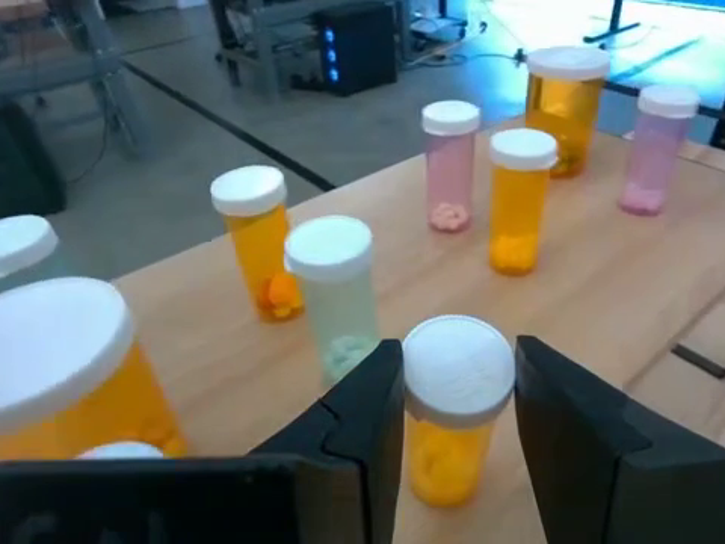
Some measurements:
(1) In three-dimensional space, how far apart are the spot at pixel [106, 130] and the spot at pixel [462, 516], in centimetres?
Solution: Straight line: 340.7 centimetres.
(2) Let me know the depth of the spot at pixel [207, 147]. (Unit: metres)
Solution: Maybe 2.753 metres.
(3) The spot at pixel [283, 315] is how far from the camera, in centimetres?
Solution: Roughly 21.2 centimetres from the viewpoint.
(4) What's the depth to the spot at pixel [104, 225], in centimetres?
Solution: Roughly 218.9 centimetres from the viewpoint.
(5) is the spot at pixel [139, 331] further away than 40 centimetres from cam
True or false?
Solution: false
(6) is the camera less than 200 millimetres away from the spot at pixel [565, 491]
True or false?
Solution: true
